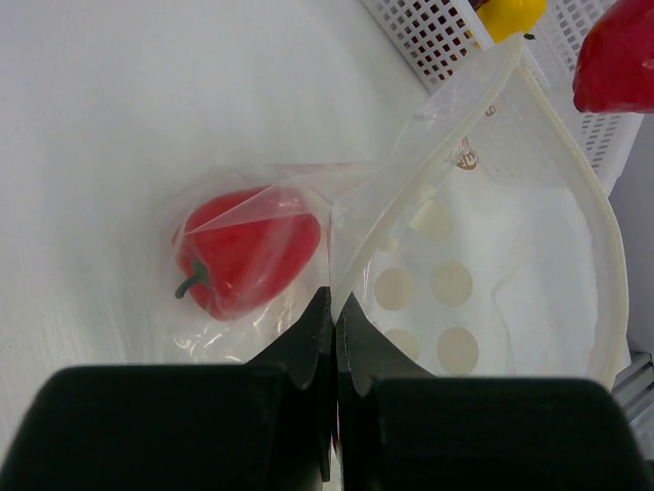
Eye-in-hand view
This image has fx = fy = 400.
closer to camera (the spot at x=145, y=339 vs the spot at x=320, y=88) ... spot at x=145, y=339
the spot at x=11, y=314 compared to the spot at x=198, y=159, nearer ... spot at x=11, y=314
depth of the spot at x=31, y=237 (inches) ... 9.1
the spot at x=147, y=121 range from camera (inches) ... 10.6
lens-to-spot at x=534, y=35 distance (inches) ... 19.3
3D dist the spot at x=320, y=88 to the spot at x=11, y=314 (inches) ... 10.7
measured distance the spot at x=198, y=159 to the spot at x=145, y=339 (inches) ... 5.0
